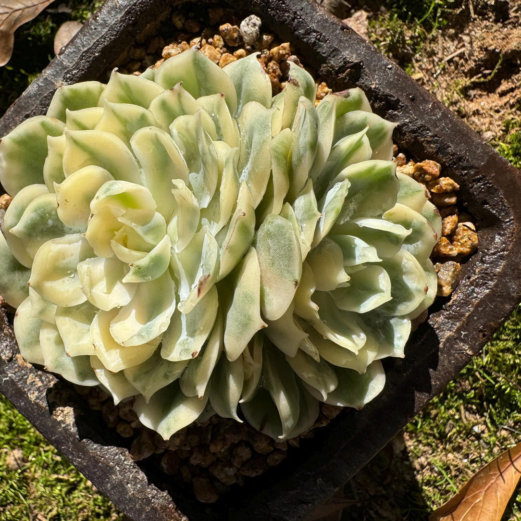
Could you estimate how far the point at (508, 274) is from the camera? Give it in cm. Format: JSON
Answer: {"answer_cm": 24.4}
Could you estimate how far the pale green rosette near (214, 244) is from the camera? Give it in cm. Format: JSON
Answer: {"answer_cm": 19.8}
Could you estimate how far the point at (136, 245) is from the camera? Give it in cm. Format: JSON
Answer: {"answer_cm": 21.2}
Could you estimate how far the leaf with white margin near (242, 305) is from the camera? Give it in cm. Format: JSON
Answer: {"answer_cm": 19.8}
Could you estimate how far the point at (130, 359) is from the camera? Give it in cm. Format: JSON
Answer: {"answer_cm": 20.9}
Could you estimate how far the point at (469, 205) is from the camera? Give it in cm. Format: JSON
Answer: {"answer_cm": 25.6}
